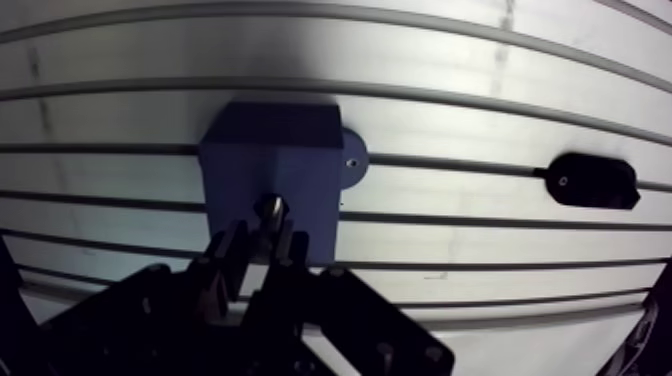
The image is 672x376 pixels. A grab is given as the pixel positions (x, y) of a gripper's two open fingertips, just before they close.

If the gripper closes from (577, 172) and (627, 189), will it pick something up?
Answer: No

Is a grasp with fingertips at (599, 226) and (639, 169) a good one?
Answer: No

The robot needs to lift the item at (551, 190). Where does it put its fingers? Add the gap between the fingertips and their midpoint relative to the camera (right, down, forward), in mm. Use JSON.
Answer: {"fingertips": [[584, 215], [611, 145]], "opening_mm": 69, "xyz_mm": [228, -14, 270]}

